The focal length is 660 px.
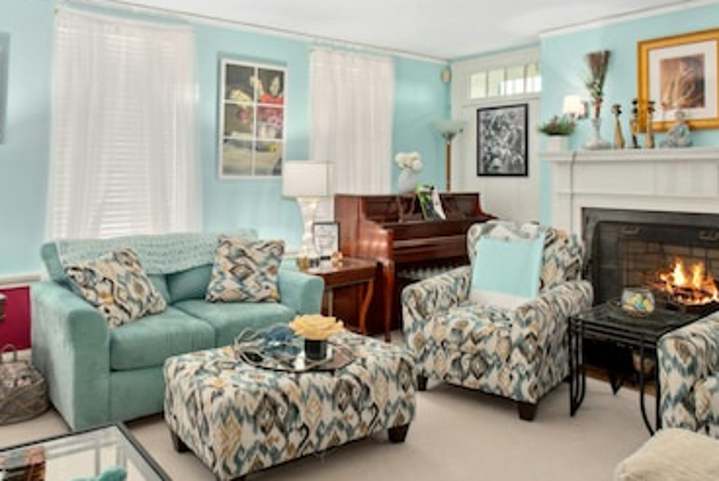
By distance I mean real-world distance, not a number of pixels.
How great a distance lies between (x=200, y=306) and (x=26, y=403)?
1.14 meters

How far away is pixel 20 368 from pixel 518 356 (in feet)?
9.06

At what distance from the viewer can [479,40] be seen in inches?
226

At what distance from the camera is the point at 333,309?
5129 mm

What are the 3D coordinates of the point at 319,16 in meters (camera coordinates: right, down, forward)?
(-0.30, -1.58, 4.89)

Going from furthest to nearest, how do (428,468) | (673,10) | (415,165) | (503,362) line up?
1. (415,165)
2. (673,10)
3. (503,362)
4. (428,468)

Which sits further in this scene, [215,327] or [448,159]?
[448,159]

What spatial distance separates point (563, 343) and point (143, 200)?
2.91m

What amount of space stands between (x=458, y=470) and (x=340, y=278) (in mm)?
2115

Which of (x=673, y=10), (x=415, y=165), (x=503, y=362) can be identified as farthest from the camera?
(x=415, y=165)

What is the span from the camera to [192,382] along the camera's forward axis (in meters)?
2.81

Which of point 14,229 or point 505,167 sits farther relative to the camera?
point 505,167

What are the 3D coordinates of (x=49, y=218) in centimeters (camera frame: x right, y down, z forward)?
(-200, -14, 420)

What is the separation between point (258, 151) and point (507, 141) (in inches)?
89.3

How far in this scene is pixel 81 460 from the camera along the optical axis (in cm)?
212

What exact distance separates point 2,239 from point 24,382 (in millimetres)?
1055

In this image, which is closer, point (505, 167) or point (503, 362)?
point (503, 362)

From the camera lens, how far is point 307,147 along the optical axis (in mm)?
5584

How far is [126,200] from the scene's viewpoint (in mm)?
4517

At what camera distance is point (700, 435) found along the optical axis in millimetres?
2435

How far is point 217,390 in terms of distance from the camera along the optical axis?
2.65 meters

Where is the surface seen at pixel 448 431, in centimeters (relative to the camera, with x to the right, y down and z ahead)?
(46, 99, 339)

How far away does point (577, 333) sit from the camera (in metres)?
3.60
